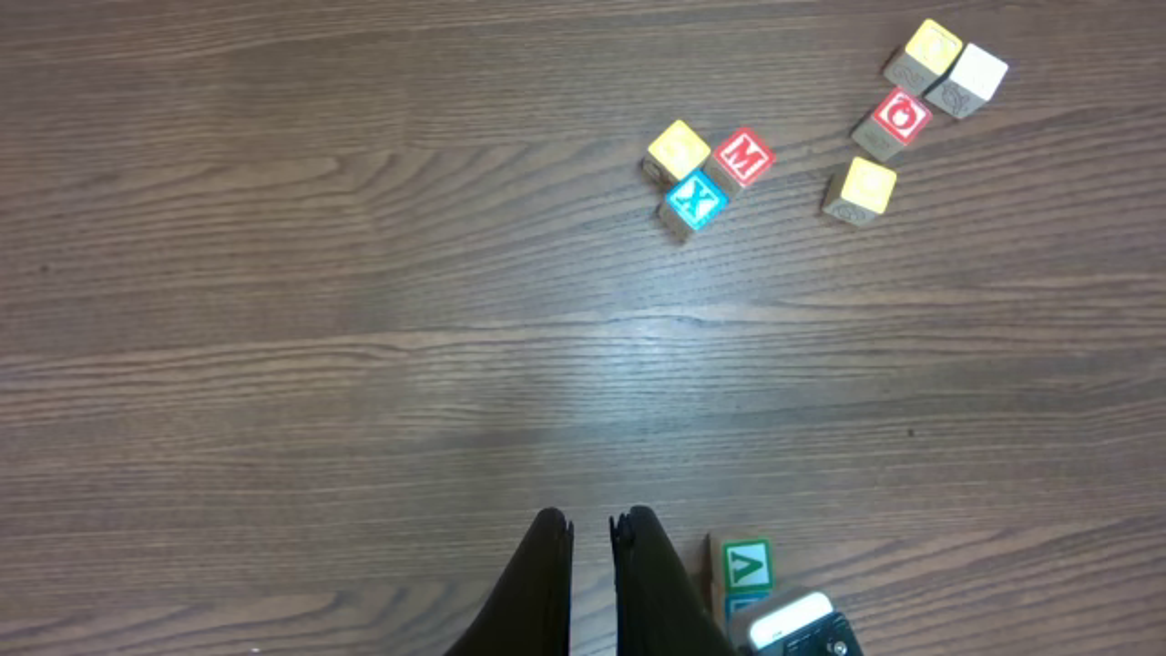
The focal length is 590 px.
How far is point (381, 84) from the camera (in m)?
0.406
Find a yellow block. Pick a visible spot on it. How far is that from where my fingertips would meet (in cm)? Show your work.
Where the fingertips would meet: pixel (579, 539), depth ≈ 9.5 cm
Yellow block: pixel (933, 46), depth ≈ 38.8 cm
Ahead = object depth - fingertip depth = 38.8 - 9.5 = 29.3 cm
Right of the fingertips ≈ 23.1 cm
Down from the fingertips ≈ -22.1 cm
Distance = sqrt(ahead^2 + right^2 + down^2) = sqrt(29.3^2 + 23.1^2 + (-22.1)^2) = 43.4 cm
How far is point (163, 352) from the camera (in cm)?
38.2
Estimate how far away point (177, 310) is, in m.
0.385
